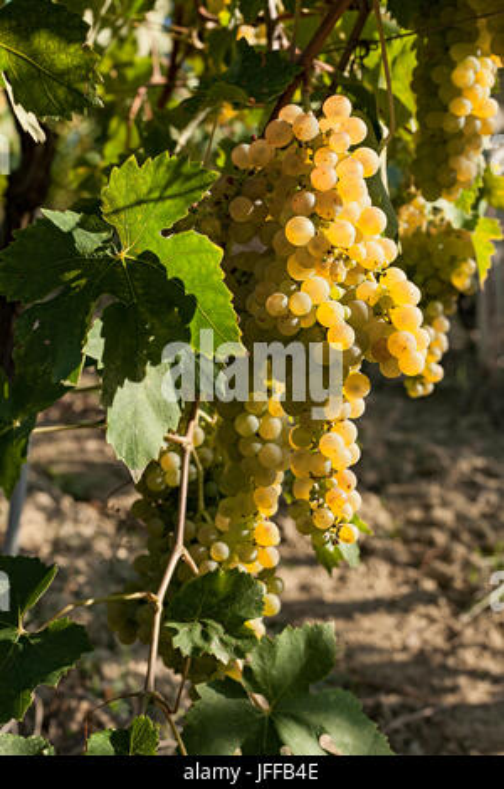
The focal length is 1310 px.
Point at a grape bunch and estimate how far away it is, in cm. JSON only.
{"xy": [318, 292], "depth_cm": 68.8}
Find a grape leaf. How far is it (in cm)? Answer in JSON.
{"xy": [283, 704], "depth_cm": 74.3}
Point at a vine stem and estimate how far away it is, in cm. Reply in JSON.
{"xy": [175, 551], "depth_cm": 77.4}
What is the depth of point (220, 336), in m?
0.702
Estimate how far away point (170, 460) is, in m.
0.825
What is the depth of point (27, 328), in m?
0.701
